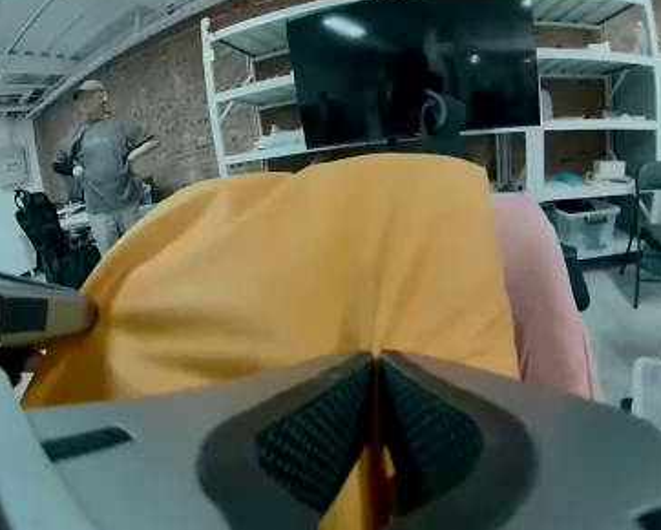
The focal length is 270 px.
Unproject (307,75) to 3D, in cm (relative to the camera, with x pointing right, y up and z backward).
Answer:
(-14.8, 93.5, -119.3)

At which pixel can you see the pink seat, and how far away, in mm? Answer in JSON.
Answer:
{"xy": [546, 291], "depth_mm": 277}

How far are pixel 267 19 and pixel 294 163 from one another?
43.36 inches

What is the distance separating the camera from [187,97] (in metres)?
2.20

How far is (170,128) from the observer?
7.799 feet

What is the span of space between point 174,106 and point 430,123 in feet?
8.40

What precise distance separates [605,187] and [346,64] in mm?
1699

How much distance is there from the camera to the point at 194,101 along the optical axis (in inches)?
86.43

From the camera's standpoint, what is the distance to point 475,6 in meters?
0.76

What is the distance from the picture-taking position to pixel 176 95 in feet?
7.28

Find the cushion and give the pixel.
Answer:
(307, 273)

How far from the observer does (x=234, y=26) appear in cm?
130.2

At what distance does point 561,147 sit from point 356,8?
72.01 inches

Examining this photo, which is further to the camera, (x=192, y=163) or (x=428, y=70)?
(x=192, y=163)

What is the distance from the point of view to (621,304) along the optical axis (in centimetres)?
105.4

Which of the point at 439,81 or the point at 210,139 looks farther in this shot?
the point at 210,139

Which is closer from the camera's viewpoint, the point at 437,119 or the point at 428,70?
the point at 437,119

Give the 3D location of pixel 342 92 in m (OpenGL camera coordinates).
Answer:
(0.033, 0.834, -1.177)

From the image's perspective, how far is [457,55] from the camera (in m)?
0.91
